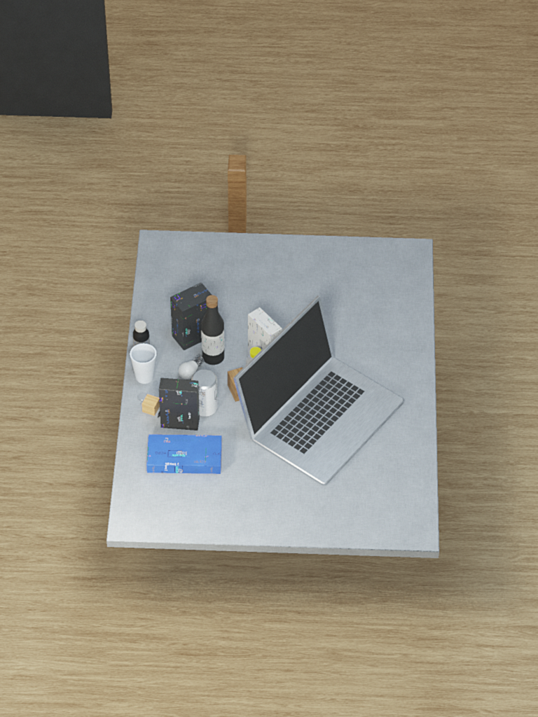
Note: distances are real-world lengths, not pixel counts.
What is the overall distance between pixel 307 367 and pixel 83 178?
1.836m

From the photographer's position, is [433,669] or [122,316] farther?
[122,316]

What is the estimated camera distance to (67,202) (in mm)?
6812

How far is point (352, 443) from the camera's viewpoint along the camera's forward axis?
5.227 meters

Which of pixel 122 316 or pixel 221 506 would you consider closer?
pixel 221 506

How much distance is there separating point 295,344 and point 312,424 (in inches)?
8.34

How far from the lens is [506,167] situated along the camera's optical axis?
6932 millimetres

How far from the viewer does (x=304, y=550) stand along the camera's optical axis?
198.59 inches

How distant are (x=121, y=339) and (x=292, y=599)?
1110 millimetres

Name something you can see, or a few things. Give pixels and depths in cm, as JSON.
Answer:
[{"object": "bulb", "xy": [190, 367], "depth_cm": 534.4}, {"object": "box", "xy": [179, 404], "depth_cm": 518.6}]

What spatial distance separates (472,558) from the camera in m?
5.905

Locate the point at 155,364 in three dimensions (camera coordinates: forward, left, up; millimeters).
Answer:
(5340, 300, -16)

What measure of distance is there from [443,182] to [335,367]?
5.487 ft

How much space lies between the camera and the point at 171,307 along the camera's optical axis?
17.612 feet

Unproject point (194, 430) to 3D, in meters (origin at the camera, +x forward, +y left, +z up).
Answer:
(5.264, 0.194, -0.186)

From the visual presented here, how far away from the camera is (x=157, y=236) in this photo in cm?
570.6

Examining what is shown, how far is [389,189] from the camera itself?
6.862 m
